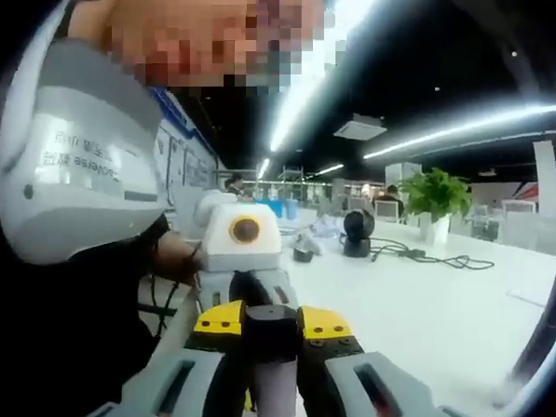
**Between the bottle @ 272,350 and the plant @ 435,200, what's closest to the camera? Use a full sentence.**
Of the bottle @ 272,350 and the plant @ 435,200, the one in front from the camera's view is the bottle.

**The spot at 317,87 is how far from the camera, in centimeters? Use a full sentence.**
Along the camera's viewing axis, the spot at 317,87 is 261 cm out.

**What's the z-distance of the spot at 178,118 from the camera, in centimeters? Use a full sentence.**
The spot at 178,118 has a depth from the camera of 268 cm.

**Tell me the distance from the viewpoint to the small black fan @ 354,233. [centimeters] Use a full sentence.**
The small black fan @ 354,233 appears at a camera distance of 55 cm.

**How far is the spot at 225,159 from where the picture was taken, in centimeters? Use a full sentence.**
The spot at 225,159 sits 556 cm from the camera.

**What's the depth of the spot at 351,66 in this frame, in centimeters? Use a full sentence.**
The camera is separated from the spot at 351,66 by 199 cm.

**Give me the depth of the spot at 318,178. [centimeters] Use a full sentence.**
The distance from the camera to the spot at 318,178 is 552 cm.

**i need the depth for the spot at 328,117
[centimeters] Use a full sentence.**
The spot at 328,117 has a depth from the camera of 355 cm.

